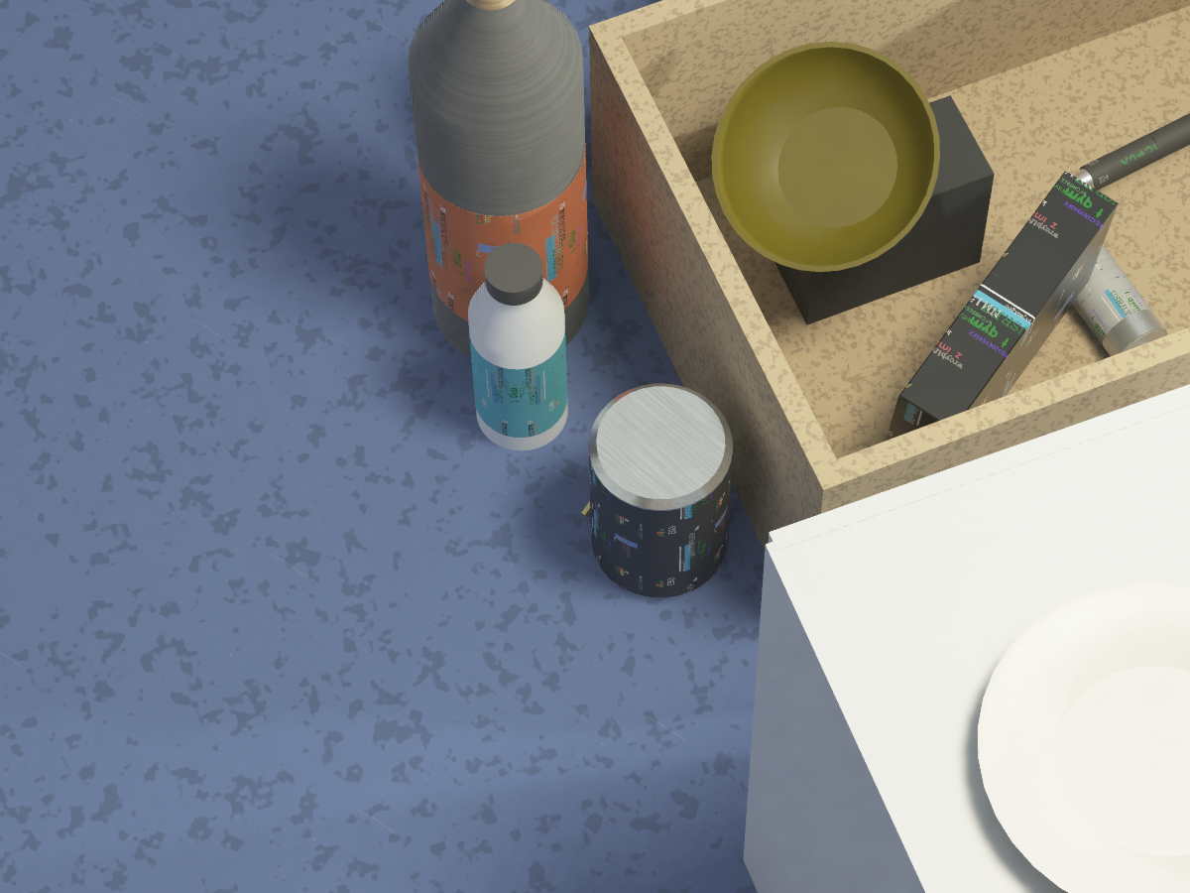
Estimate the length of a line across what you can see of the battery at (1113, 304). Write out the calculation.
Real size ~ 3.2 cm
Edges: (1088, 324), (1135, 289)
Size in pixels = sqrt((1135 - 1088)**2 + (324 - 289)**2) = 59 px
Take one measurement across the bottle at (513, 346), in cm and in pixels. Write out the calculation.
Real size ~ 5.0 cm
Edges: (471, 348), (565, 344)
Size in pixels = sqrt((565 - 471)**2 + (348 - 344)**2) = 94 px
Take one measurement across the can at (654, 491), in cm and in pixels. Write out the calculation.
Real size ~ 7.2 cm
Edges: (590, 491), (730, 491)
Size in pixels = 730 - 590 = 140 px
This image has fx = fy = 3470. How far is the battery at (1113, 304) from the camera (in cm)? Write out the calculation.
Depth = focal length * real size / size in pixels = 3470 * 3.2 / 59 = 188.2 cm
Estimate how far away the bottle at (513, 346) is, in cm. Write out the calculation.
Depth = focal length * real size / size in pixels = 3470 * 5.0 / 94 = 184.6 cm
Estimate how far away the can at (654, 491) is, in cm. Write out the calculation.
Depth = focal length * real size / size in pixels = 3470 * 7.2 / 140 = 178.5 cm
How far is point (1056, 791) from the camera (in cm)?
140.8
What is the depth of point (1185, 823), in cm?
140.3
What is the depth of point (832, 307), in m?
1.925
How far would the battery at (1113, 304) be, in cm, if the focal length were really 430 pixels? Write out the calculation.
Depth = focal length * real size / size in pixels = 430 * 3.2 / 59 = 23.3 cm
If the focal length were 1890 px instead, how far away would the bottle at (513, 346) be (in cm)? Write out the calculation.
Depth = focal length * real size / size in pixels = 1890 * 5.0 / 94 = 100.5 cm
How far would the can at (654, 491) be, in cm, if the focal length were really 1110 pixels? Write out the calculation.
Depth = focal length * real size / size in pixels = 1110 * 7.2 / 140 = 57.1 cm
